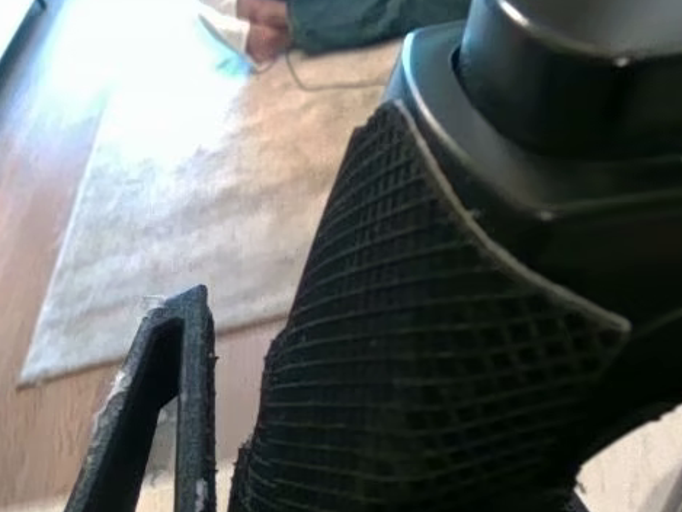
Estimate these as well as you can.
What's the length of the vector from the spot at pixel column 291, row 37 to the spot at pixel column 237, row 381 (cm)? 139.1 cm
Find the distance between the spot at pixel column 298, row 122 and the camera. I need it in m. 2.436 m
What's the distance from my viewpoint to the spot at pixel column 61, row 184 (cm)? 266.9 cm
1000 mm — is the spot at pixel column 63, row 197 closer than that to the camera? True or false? false
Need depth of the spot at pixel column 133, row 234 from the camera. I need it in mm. 2303 mm
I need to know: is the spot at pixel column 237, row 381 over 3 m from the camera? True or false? false
